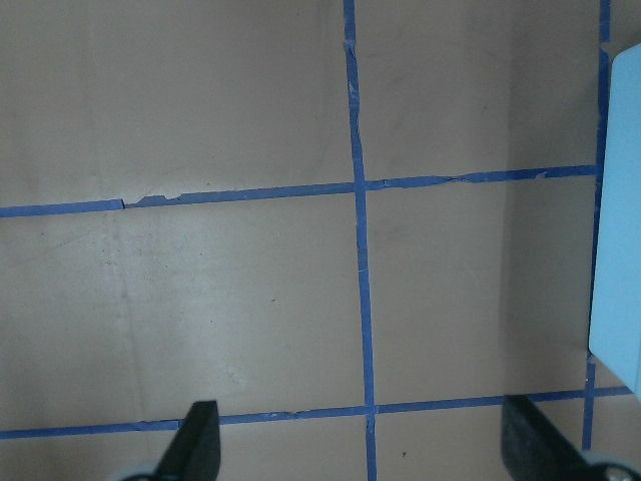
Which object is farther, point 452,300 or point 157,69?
point 452,300

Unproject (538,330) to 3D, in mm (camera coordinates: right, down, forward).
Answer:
(225, 93, 486)

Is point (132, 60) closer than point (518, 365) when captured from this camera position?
Yes

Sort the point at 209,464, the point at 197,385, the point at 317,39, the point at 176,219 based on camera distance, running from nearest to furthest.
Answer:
the point at 209,464 → the point at 317,39 → the point at 176,219 → the point at 197,385

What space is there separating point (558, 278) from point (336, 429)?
0.282 meters

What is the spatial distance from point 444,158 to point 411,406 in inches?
10.34

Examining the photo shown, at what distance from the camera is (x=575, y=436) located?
0.511 metres

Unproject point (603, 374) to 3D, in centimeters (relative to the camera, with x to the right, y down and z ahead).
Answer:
(30.1, 14.3, 49.7)

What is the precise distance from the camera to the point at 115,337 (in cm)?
48.1

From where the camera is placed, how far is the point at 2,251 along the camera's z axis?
462 mm

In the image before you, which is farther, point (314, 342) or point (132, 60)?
point (314, 342)

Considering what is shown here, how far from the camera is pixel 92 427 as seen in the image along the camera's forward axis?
501 mm

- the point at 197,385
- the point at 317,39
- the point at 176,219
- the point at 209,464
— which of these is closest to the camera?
the point at 209,464

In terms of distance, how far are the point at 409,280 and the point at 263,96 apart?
0.229 m

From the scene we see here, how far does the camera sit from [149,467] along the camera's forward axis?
51.1 cm

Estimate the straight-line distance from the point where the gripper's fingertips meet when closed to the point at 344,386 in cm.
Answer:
34.9

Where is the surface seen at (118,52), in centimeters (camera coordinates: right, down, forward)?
(-18.7, -17.3, 42.7)

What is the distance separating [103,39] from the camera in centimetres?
42.5

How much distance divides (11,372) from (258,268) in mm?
286

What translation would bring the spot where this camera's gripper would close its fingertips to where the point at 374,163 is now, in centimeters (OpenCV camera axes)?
(3.8, -13.2, 29.0)

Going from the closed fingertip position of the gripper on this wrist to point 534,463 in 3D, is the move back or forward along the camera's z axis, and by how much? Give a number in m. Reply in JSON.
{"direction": "back", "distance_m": 0.038}

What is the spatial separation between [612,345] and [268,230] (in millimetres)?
349

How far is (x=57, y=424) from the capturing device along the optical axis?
0.499 m

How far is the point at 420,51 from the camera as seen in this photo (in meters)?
0.431

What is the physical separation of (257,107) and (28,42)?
21.7 cm

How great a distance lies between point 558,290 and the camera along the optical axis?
478 millimetres

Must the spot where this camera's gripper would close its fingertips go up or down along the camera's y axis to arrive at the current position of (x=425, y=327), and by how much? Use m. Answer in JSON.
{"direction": "down", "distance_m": 0.032}
